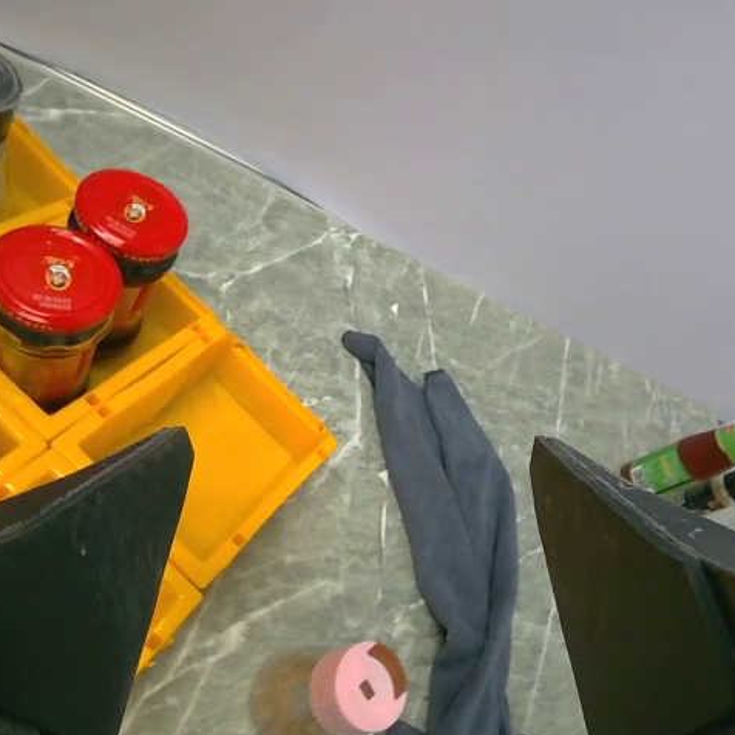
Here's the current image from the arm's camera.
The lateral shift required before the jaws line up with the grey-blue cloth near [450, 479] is 65 mm right.
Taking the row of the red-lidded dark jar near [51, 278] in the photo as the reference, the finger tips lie below it.
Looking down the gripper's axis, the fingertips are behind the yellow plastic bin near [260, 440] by 187 mm.
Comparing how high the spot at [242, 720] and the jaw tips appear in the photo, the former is lower.
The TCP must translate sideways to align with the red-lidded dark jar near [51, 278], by 169 mm left.
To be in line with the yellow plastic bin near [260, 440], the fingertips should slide 97 mm left.
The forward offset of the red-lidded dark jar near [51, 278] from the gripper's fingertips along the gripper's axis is 153 mm.
